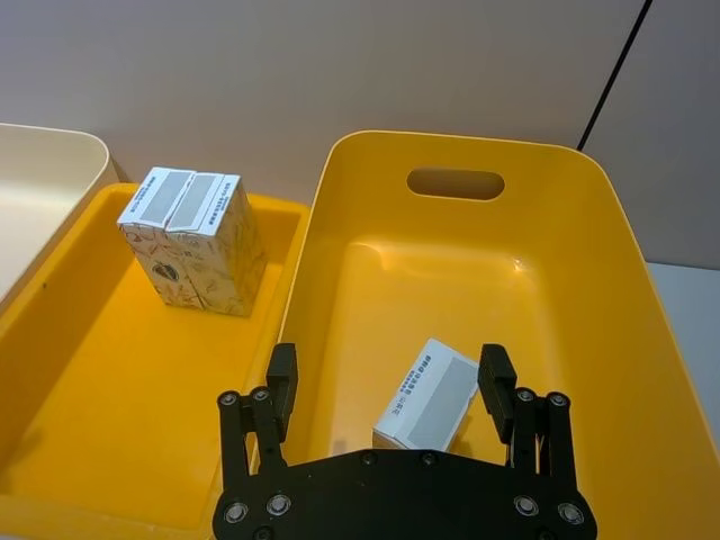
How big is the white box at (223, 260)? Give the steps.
Physical size ≈ 11.2 cm
Edge pixels: (193, 178), (243, 315)
Apparent size = √((243 - 193)² + (315 - 178)²) = 146 px
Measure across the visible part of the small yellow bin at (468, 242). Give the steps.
Physical size ≈ 21.1 cm
Edge pixels: (297, 272), (684, 367)
Apparent size = √((684 - 297)² + (367 - 272)²) = 398 px
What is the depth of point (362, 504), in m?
0.105
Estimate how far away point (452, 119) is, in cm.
33.9
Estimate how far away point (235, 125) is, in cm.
36.9
